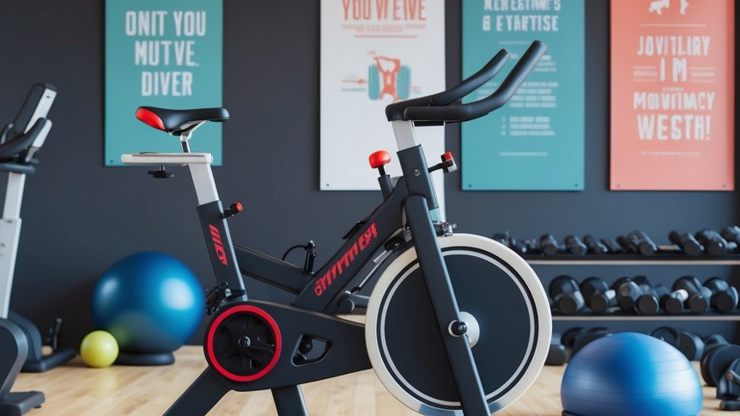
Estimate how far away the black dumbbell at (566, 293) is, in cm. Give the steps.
Edge pixels: (567, 275), (567, 315)
Physical span ≈ 21.1 cm
Span in pixels = 315 - 275 = 40 px
Focal length ≈ 920 px
Depth = focal length * physical span / span in pixels = 920 * 21.1 / 40 = 485.3 cm
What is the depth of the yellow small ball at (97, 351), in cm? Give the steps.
Edge pixels: (79, 349), (119, 349)
Physical span ≈ 21.7 cm
Span in pixels = 119 - 79 = 40 px
Depth = focal length * physical span / span in pixels = 920 * 21.7 / 40 = 499.1 cm
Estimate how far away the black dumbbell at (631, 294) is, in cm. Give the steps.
Edge pixels: (616, 300), (654, 300)
Physical span ≈ 19.9 cm
Span in pixels = 654 - 616 = 38 px
Depth = focal length * physical span / span in pixels = 920 * 19.9 / 38 = 481.8 cm
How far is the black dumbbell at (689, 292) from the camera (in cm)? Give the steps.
Edge pixels: (661, 298), (710, 298)
Physical span ≈ 25.5 cm
Span in pixels = 710 - 661 = 49 px
Depth = focal length * physical span / span in pixels = 920 * 25.5 / 49 = 478.8 cm
